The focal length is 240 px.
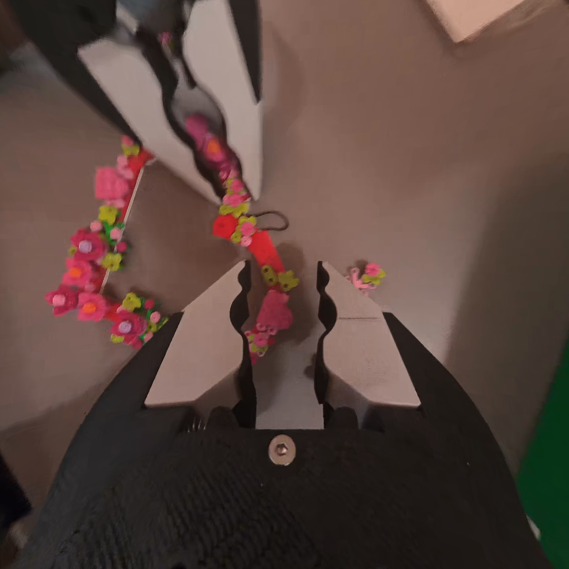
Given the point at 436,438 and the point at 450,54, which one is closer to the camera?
the point at 436,438

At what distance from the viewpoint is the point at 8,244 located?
0.696 feet

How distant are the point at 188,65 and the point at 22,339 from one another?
0.856 ft

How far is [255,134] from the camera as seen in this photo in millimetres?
139

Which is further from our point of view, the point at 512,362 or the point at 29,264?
the point at 29,264

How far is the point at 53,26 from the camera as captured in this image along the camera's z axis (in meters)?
0.094

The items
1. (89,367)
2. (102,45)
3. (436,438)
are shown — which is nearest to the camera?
(436,438)

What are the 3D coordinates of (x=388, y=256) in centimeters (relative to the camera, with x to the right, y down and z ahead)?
(7.6, -2.1, 17.5)

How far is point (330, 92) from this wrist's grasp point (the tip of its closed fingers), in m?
0.137

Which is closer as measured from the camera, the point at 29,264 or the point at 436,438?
the point at 436,438

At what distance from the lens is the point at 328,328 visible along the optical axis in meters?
0.107

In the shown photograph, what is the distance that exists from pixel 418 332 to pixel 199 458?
0.557ft

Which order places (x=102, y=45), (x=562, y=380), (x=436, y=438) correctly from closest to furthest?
(x=436, y=438) → (x=102, y=45) → (x=562, y=380)

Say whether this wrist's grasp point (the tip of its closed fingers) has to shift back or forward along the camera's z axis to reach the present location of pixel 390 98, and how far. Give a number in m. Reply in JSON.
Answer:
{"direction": "forward", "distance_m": 0.021}

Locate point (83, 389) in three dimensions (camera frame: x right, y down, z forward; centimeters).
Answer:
(-17.4, 9.0, 20.6)

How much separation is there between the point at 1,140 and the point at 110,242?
150 millimetres

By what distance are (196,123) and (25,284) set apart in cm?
20.5

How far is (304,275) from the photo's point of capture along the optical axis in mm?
183

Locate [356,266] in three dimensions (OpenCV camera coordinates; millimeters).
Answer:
(54, -13, 178)

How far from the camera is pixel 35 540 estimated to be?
1.65 inches

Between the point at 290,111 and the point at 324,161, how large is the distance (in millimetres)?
47

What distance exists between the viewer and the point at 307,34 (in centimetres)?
18.1

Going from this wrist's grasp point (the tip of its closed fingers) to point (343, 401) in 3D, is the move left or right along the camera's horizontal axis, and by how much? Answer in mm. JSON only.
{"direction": "right", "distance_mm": 18}

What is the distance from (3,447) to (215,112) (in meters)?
0.348

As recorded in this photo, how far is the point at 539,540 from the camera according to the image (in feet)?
0.459

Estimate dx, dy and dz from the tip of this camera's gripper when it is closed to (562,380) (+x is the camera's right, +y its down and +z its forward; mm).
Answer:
(182, 76, 3)

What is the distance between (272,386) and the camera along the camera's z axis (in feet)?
0.613
